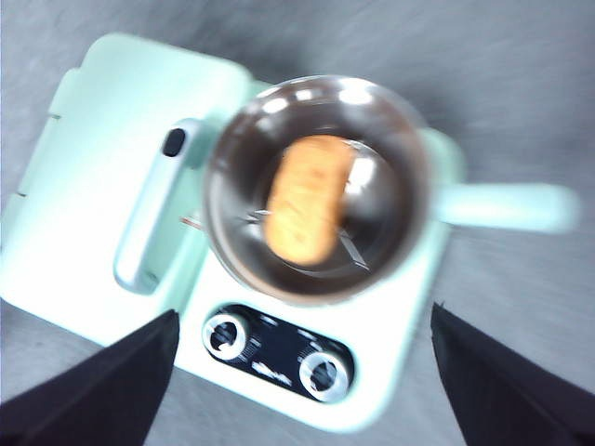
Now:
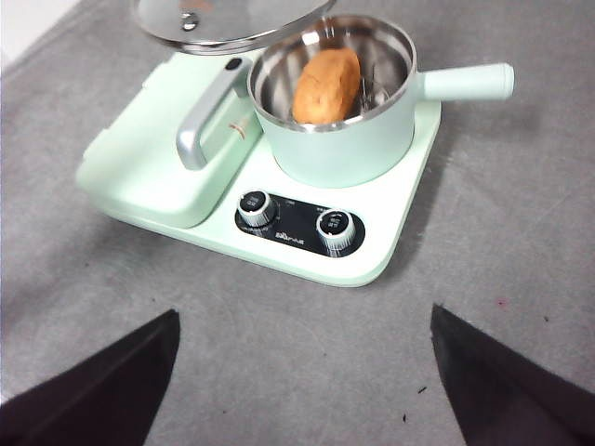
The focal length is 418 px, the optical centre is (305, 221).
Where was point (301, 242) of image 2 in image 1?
[286, 380]
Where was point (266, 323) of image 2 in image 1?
[251, 431]
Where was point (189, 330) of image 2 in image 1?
[169, 434]
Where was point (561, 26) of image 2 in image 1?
out of view
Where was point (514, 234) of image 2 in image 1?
[522, 337]
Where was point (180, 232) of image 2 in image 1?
hidden
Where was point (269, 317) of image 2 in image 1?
[253, 423]
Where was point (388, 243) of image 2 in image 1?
[385, 389]
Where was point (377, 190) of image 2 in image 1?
[373, 311]
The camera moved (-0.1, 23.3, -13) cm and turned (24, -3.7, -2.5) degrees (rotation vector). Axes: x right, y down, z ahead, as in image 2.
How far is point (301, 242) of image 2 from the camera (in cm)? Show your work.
Match in image 1: (286, 380)
Lens distortion: small
With the camera's turn undone = (286, 380) rotated by (-24, 3.7, 2.5) degrees = (298, 635)
Disparity in y = 635 - 242 = 393 px
Pixels from centre = 635 - 221 = 414 px
Depth = (focal length · move down - pixels from centre · move ahead) / disparity = (418 · 23.3 - 414 · (-13)) / 393 = (9739.4 - (-5382)) / 393 = 15121.4 / 393 = 38.5 cm
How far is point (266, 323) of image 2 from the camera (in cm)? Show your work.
Match in image 1: (251, 431)
Lens distortion: small
With the camera's turn undone = (251, 431) rotated by (-24, 3.7, 2.5) degrees = (245, 724)
Disparity in y = 724 - 323 = 401 px
Pixels from centre = 724 - 221 = 503 px
Depth = (focal length · move down - pixels from centre · move ahead) / disparity = (418 · 23.3 - 503 · (-13)) / 401 = (9739.4 - (-6539)) / 401 = 16278.4 / 401 = 40.6 cm
